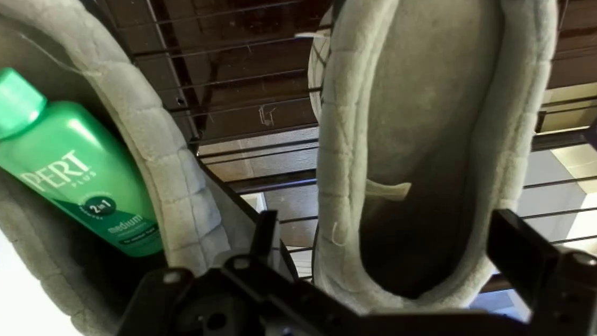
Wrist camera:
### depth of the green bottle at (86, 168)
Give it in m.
0.153 meters

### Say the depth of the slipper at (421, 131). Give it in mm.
176 millimeters

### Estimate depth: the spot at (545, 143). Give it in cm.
60.9 centimeters

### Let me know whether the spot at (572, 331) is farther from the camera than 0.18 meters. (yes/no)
no

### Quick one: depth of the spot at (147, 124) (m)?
0.152 meters

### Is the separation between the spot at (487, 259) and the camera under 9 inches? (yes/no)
yes

